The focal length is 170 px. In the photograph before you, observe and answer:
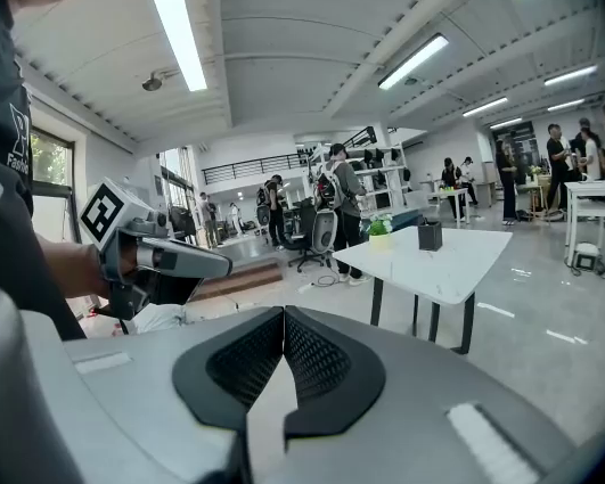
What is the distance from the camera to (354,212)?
1862mm

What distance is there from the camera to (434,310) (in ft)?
1.98

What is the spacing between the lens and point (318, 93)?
2358mm

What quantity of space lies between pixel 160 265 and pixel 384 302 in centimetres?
180.9

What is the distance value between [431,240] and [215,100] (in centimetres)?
304.7

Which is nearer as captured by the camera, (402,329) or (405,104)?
(402,329)

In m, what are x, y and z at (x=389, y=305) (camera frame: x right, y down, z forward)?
(0.806, 0.600, 1.506)

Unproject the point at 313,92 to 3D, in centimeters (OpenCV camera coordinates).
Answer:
(24.6, -250.8, 230.4)

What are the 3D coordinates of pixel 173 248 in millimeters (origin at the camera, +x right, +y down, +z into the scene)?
(-134, 10, 152)

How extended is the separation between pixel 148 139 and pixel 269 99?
2.32m

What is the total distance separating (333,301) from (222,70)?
109.00 inches

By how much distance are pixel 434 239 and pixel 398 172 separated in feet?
11.88

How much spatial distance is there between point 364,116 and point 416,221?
8.920 ft

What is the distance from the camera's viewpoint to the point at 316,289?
2.13 meters

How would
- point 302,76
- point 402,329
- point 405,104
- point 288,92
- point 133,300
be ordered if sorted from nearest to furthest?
1. point 133,300
2. point 402,329
3. point 302,76
4. point 288,92
5. point 405,104

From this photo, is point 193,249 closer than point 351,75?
Yes

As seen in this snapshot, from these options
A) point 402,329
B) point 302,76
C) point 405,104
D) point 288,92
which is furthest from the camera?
point 405,104

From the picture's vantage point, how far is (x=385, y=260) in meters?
0.75

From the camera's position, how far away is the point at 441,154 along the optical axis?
412.7 centimetres

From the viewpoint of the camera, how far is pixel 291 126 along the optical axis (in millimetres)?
2908

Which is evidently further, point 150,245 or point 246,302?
point 246,302

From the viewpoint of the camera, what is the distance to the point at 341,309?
1.65 m

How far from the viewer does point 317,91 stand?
2.28 meters
